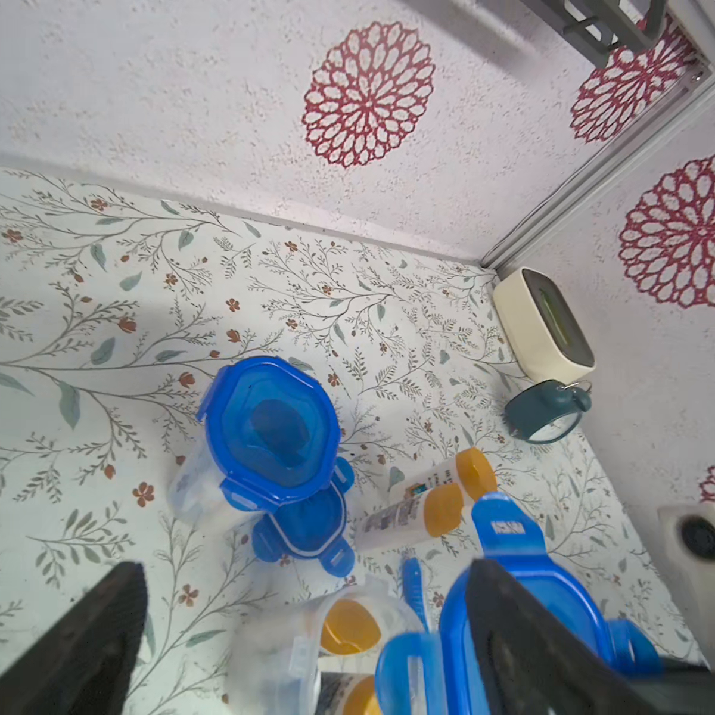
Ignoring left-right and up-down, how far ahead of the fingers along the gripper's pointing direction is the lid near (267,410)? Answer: About 143 millimetres along the axis.
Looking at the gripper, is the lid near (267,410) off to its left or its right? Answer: The answer is left.
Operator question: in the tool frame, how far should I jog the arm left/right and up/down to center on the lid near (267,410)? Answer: It's 31 millimetres to the left and 53 millimetres down.
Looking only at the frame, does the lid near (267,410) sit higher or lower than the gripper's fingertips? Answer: The lid near (267,410) is higher in the frame.
